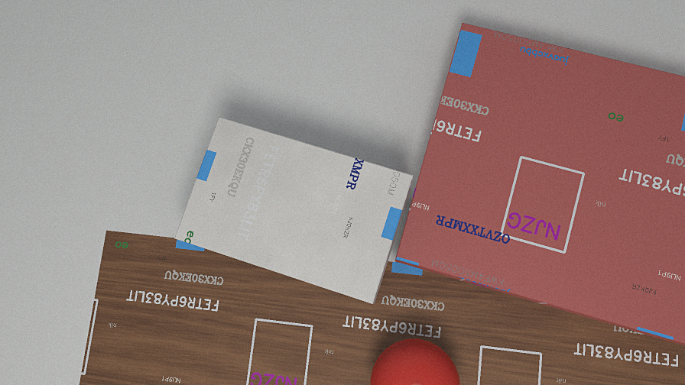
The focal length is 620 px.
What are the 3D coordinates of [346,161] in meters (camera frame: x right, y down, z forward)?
(0.003, -0.023, 0.466)

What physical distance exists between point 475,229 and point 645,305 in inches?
5.35

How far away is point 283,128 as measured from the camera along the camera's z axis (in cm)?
54.1

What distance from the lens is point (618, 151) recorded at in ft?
1.59

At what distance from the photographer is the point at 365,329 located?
0.51 metres

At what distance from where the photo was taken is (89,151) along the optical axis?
55.1 cm

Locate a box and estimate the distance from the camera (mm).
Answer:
(296,209), 463 mm

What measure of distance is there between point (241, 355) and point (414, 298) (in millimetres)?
150

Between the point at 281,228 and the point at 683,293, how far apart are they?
0.997ft

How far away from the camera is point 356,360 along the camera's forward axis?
50.3 cm

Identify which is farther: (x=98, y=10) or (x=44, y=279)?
(x=98, y=10)

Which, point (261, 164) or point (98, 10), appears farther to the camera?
point (98, 10)

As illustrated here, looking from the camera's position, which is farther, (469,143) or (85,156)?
(85,156)

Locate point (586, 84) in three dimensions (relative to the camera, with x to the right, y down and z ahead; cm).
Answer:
(19.5, -8.6, 49.4)

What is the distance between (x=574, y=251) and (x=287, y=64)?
287mm

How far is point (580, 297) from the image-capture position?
18.40 inches

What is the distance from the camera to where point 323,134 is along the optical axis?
0.54m

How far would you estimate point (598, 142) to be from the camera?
0.49 m
